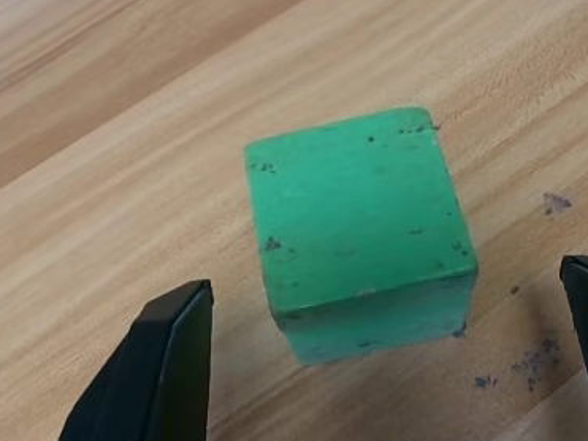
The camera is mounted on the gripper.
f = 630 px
Looking through the camera, the spot at pixel 29,34 is about 0.215 m away.
Weighing the green block at 360,249 against the spot at pixel 507,210 for camera distance, the nearer is the green block at 360,249.
Measured in 3D, the distance from the spot at pixel 29,34 to the green block at 360,249 is 0.154 m.
